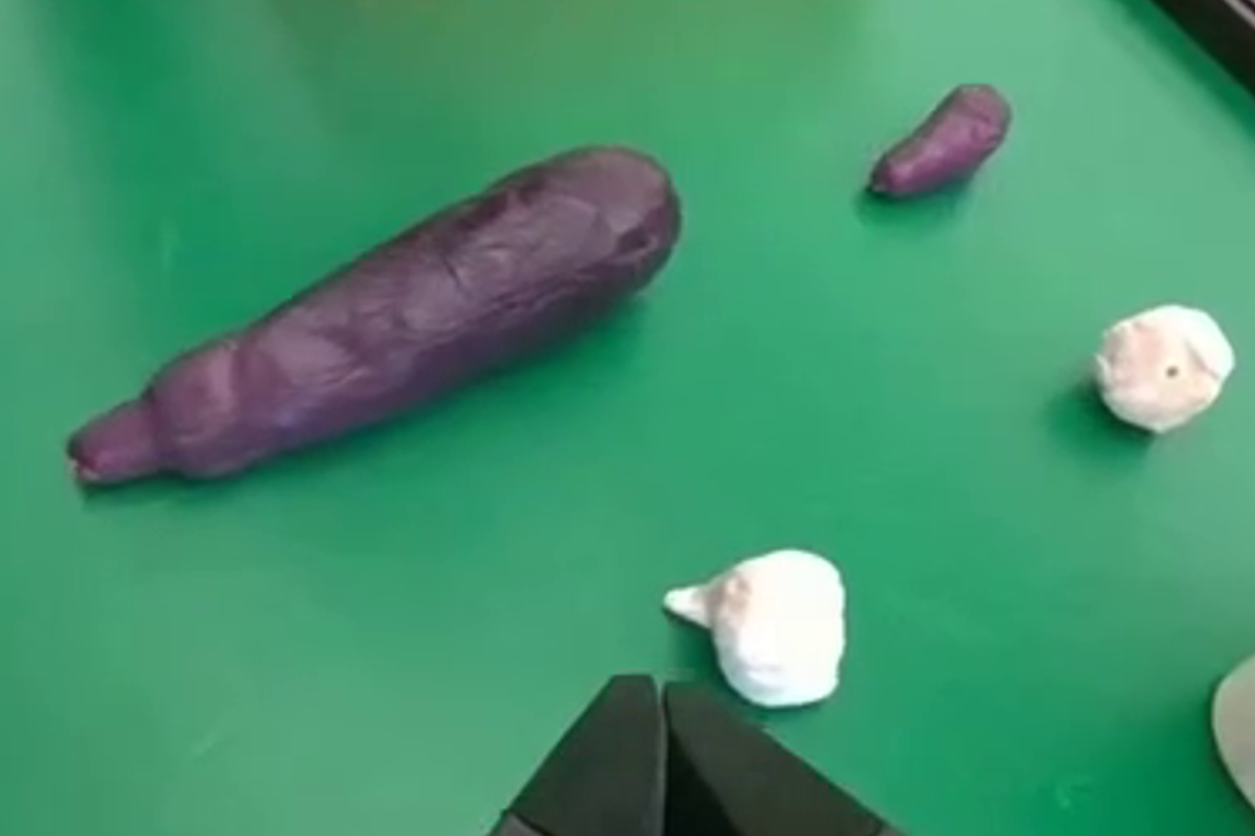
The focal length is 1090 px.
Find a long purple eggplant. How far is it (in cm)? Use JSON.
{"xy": [511, 270], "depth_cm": 25.7}
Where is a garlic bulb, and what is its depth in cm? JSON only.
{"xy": [766, 609], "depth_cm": 23.2}
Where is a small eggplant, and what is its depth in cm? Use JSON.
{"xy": [944, 152], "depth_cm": 34.0}
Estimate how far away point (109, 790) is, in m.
0.213
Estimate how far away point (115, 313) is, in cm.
27.2
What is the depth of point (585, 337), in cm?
29.5
